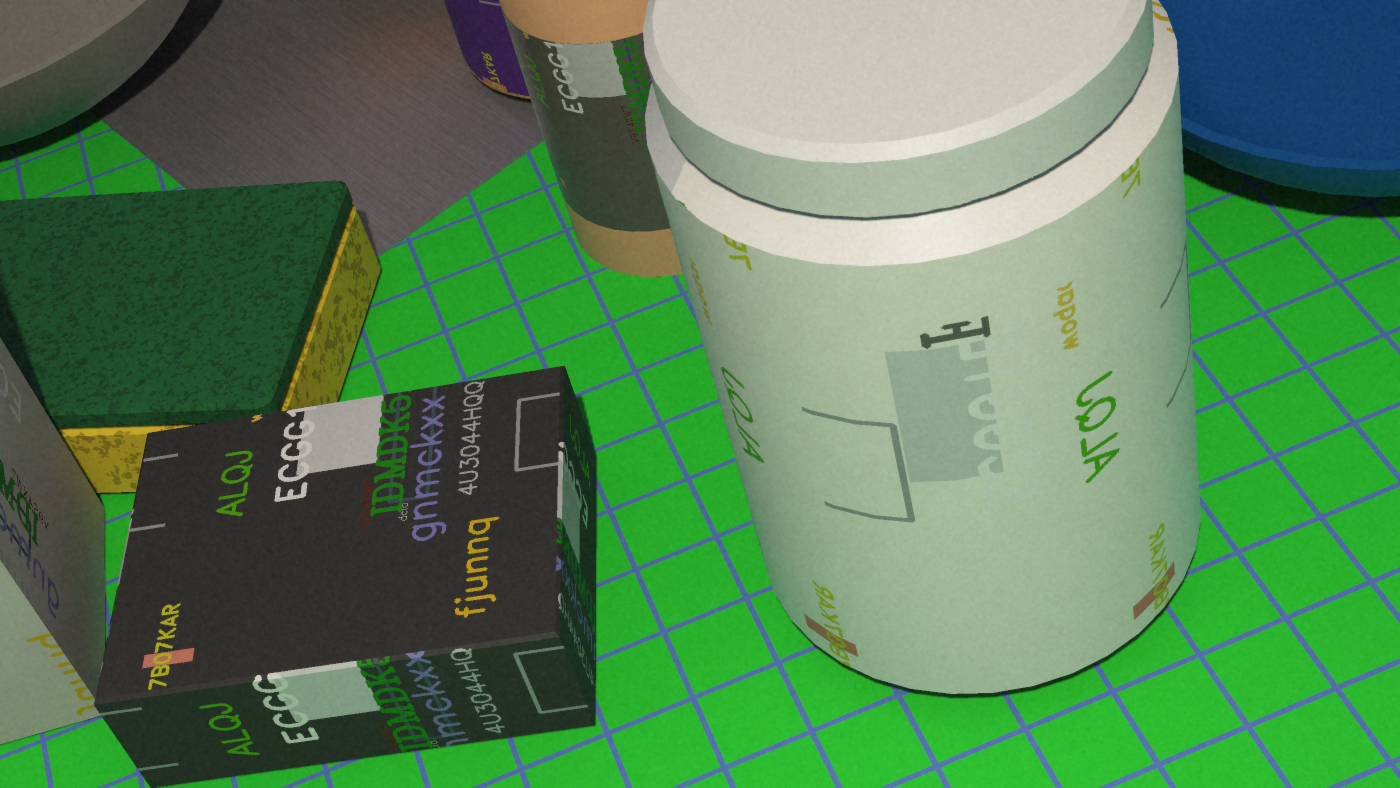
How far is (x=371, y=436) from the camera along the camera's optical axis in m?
0.461

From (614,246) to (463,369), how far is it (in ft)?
0.152

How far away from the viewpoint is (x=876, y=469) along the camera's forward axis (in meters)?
0.374

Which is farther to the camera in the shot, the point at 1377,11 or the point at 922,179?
the point at 1377,11

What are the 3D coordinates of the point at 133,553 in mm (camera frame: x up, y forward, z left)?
(-33, 451, 117)

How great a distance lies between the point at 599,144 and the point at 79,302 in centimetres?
12.9

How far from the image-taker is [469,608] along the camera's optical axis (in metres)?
0.423

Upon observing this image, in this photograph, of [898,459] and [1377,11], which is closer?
[898,459]

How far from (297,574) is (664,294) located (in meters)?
0.124

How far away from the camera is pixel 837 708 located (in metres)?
0.429

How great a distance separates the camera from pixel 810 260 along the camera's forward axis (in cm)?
34.0

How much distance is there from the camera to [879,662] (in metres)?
0.419

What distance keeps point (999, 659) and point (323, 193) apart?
209 millimetres

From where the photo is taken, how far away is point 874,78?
336mm

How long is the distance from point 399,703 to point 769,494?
8.7cm

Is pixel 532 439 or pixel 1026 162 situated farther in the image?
pixel 532 439

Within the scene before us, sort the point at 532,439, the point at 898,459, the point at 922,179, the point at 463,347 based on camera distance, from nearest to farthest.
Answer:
the point at 922,179 → the point at 898,459 → the point at 532,439 → the point at 463,347

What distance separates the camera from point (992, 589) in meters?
0.394

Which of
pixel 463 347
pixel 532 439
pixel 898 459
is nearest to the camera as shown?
pixel 898 459

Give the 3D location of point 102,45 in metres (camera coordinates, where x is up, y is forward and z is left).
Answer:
(0.090, 0.567, 0.155)

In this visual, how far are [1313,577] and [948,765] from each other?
0.082 metres

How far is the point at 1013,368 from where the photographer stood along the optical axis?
354mm

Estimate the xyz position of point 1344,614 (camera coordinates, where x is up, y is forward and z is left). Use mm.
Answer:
(-42, 420, -124)
